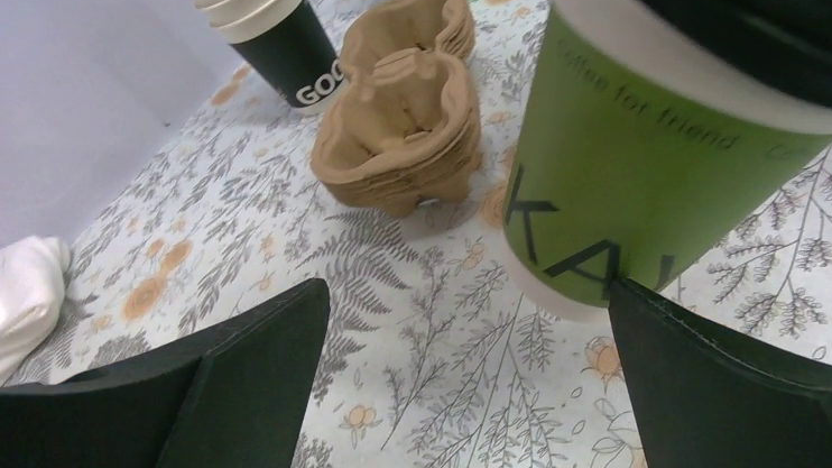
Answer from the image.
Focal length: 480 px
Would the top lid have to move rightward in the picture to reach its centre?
no
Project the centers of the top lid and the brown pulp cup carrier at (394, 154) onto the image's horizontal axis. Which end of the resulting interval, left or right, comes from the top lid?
right
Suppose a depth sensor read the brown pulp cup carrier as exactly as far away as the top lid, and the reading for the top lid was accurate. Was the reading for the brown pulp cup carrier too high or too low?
too low
